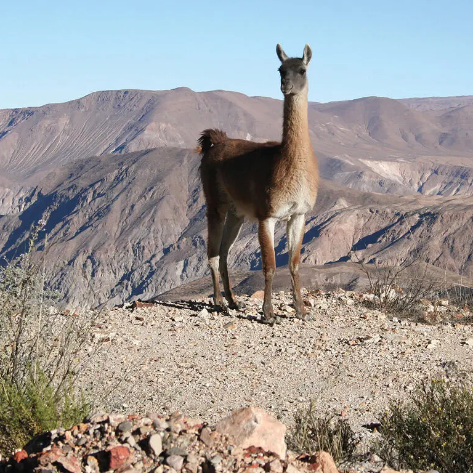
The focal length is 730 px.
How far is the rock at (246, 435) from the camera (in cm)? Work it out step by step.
Opposite edges: (214, 426), (286, 446)
Actual span ≈ 41.4 cm
Span in the image = sqrt((286 - 214)^2 + (446 - 426)^2) = 75 px
Distance = focal length * actual span / span in the image = 730 * 41.4 / 75 = 403.0 cm
